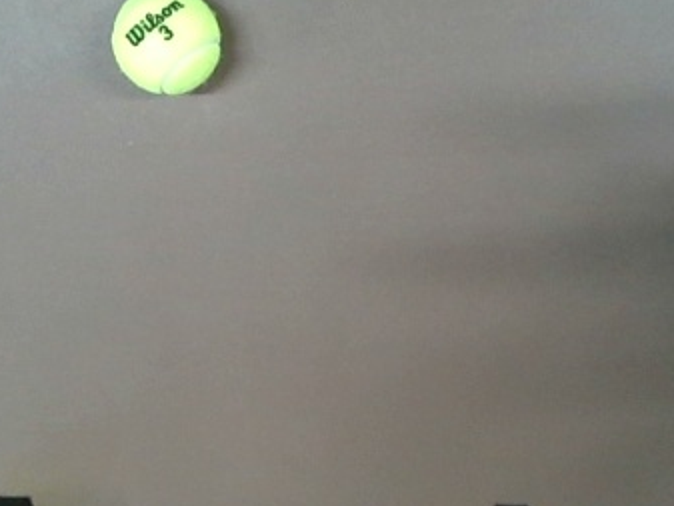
Point (243, 53) lies at roughly 53.6 cm from the camera.
Point (303, 393) lies at roughly 60.1 cm from the camera.
Point (75, 75) lies at roughly 53.8 cm from the camera.
Point (103, 465) lies at roughly 61.5 cm from the camera.
Point (61, 5) lies at roughly 52.6 cm from the camera.
